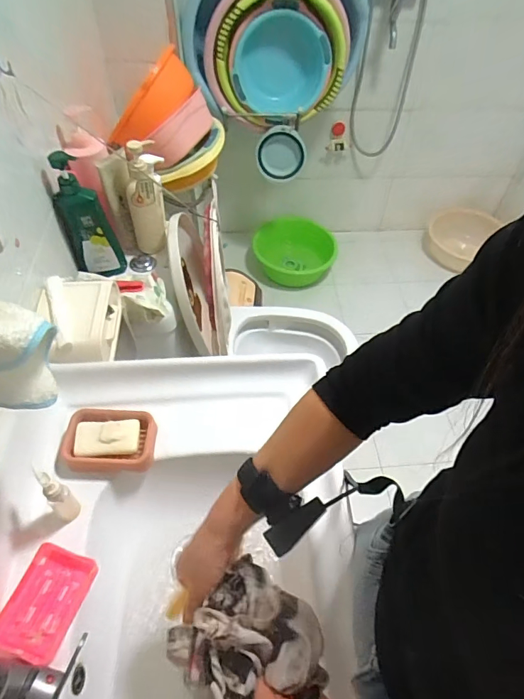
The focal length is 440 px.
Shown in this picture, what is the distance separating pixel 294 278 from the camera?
6.766 feet

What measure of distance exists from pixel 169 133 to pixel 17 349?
3.376ft

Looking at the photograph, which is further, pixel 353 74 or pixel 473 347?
pixel 353 74

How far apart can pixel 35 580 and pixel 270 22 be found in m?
1.754

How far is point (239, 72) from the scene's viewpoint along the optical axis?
1.660 metres

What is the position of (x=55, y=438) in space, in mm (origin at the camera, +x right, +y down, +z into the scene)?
(-319, 139, 691)

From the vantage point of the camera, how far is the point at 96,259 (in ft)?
3.182

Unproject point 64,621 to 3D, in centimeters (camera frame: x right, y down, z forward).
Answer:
(-23.6, 32.6, 53.0)

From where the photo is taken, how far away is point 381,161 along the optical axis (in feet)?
7.404

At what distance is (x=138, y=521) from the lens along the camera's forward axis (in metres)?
0.670

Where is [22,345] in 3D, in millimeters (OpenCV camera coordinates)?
(-196, -3, 369)

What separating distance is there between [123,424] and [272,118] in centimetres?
139.2

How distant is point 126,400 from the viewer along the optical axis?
0.728 metres

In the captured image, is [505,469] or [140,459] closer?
[505,469]

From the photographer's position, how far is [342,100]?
186.6cm

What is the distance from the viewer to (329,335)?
1.495m

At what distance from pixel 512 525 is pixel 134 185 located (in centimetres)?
88.4

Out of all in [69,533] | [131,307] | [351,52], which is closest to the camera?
[69,533]

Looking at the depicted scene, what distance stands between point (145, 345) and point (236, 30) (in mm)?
1186

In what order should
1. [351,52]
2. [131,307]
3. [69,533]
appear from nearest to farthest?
[69,533] → [131,307] → [351,52]

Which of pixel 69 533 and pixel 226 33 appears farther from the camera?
pixel 226 33

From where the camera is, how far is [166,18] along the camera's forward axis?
4.303 ft

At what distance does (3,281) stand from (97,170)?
0.299 meters
